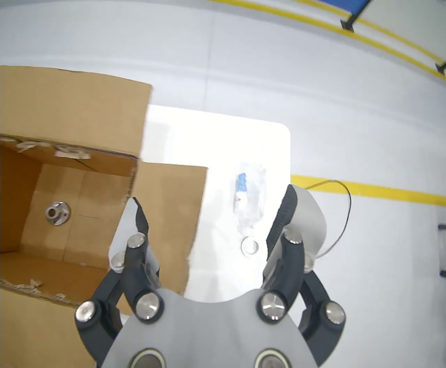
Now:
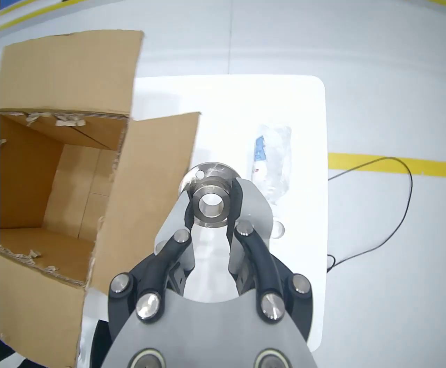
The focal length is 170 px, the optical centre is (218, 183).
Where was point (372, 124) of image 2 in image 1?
[321, 152]
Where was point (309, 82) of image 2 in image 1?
[279, 128]
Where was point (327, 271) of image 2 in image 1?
hidden
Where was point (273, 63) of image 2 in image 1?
[245, 90]
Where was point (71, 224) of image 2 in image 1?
[53, 247]
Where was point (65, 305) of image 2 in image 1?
hidden
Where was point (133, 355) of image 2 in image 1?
on the gripper
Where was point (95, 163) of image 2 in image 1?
[81, 185]
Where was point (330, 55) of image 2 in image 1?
[291, 90]
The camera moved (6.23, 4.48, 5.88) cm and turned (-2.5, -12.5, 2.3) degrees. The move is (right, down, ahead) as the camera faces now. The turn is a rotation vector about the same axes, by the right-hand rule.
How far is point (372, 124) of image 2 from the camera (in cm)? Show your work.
Match in image 1: (321, 152)
Lens distortion: too large to triangulate
Depth ≈ 91.5 cm
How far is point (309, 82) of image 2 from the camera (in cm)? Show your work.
Match in image 1: (279, 128)
Lens distortion: too large to triangulate
Depth ≈ 38.4 cm
